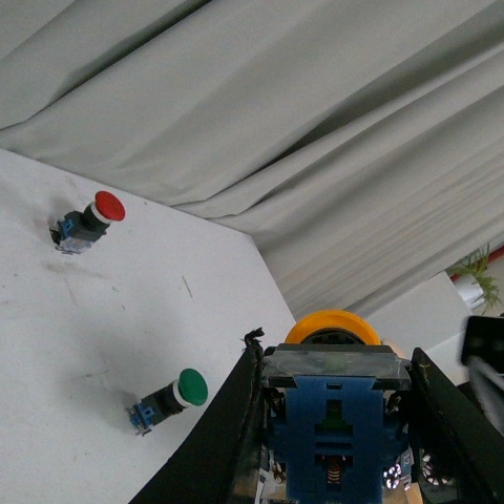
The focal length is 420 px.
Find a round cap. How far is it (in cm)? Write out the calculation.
Position in the image: (192, 387)
Opposite edges: (183, 397), (202, 378)
Size in pixels = sqrt((202 - 183)**2 + (397 - 378)**2) = 27 px
Physical size ~ 2.7 cm
Depth = focal length * physical size / size in pixels = 420 * 2.7 / 27 = 42.0 cm
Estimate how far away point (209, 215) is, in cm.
81.4
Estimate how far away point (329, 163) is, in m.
0.796
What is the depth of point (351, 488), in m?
0.084
